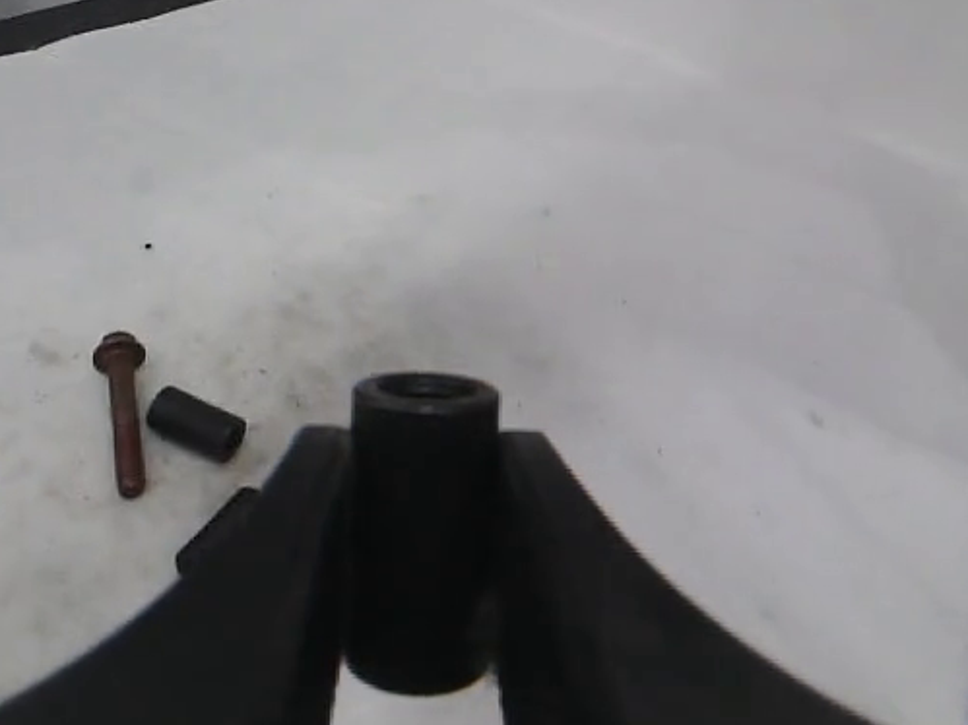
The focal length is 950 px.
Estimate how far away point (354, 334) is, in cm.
43.3
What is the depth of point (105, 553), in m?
0.32
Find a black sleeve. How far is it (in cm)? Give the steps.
Location: (425, 535)
Endpoints: (419, 695), (428, 373)
Span in pixels = √((428 − 419)² + (695 − 373)²) = 322 px
Actual span ≈ 3.6 cm
Depth = focal length × actual span ÷ span in pixels = 950 × 3.6 ÷ 322 = 10.6 cm
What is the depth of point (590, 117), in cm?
66.1
